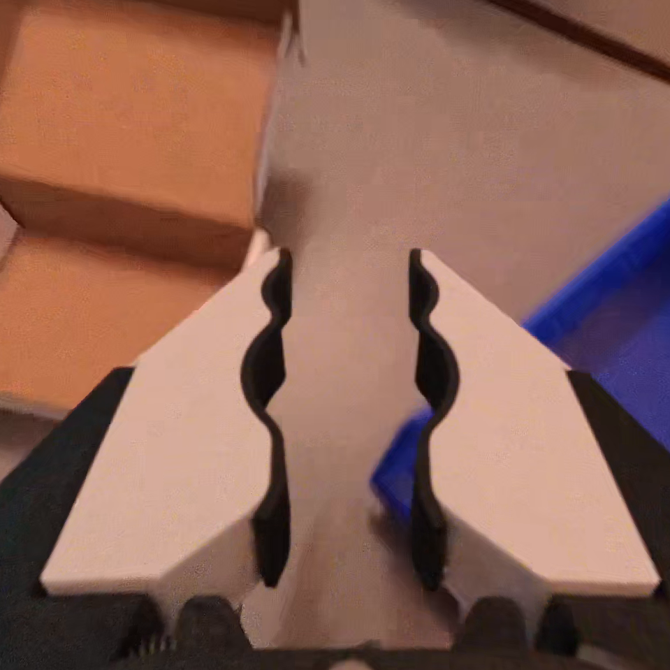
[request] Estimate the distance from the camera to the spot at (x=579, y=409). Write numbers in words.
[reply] Nine centimetres
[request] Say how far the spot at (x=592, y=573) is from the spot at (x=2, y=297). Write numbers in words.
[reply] Thirty-four centimetres
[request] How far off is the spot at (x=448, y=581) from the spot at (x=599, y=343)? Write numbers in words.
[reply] Twenty-eight centimetres
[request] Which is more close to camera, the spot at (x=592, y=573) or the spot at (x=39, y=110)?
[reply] The spot at (x=592, y=573)
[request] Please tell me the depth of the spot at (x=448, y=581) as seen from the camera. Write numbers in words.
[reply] Eight centimetres
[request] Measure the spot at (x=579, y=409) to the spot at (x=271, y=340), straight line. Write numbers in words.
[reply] Five centimetres
